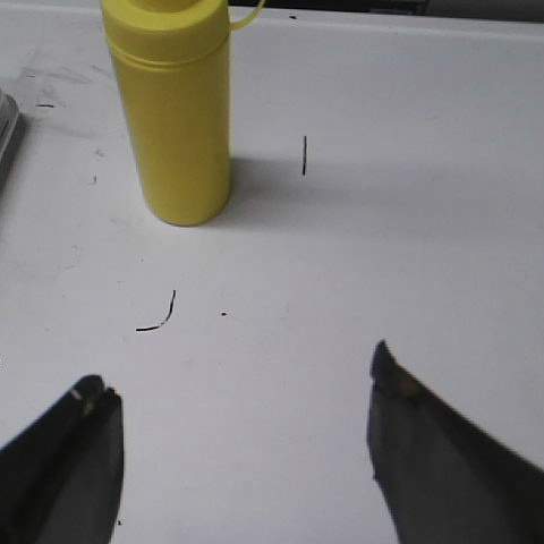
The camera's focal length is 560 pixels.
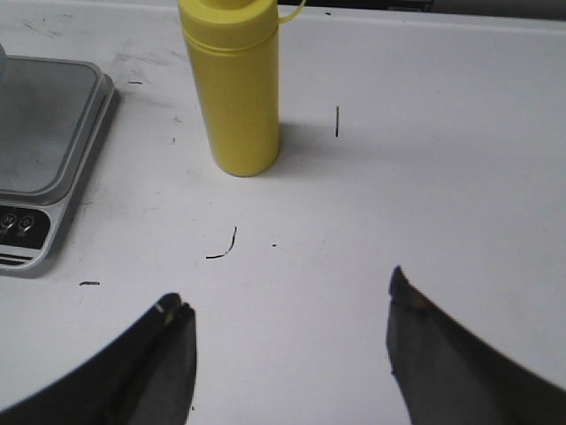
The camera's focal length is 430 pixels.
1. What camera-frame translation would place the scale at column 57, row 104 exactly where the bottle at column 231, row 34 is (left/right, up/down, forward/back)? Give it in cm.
right by 16.5, up by 1.3, back by 12.5
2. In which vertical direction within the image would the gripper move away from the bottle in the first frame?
down
